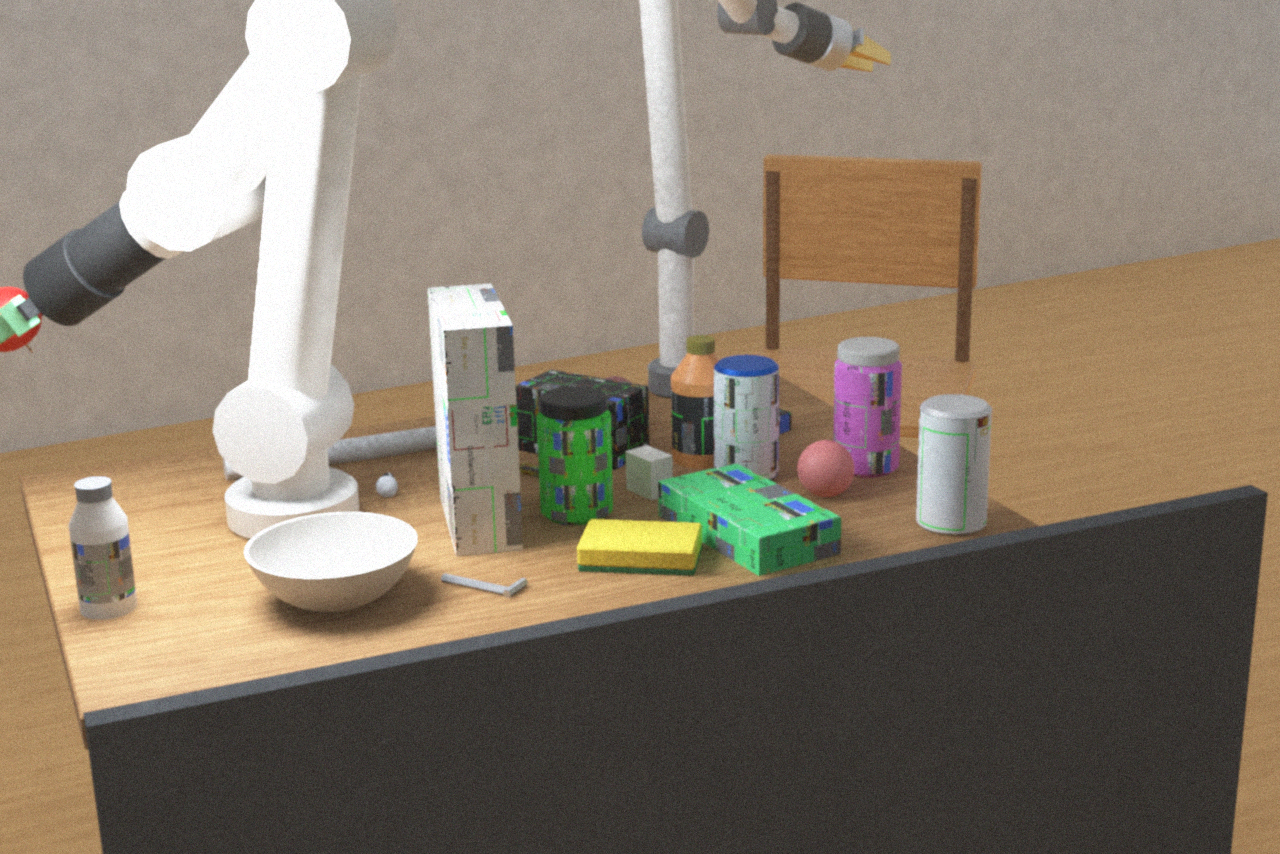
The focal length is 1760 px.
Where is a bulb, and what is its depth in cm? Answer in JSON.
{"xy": [387, 485], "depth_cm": 176.7}
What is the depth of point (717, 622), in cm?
122.1
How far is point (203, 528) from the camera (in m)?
1.709
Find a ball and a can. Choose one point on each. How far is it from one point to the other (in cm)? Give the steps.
Ball: pixel (826, 468), depth ~ 172.2 cm
Can: pixel (747, 414), depth ~ 176.0 cm
Difference across the image ~ 9.2 cm
Depth difference = 176.0 - 172.2 = 3.8 cm
Straight-line distance = sqrt(difference across the image**2 + depth difference**2) = sqrt(9.2**2 + 3.8**2) = 10.0 cm
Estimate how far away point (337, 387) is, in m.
1.702
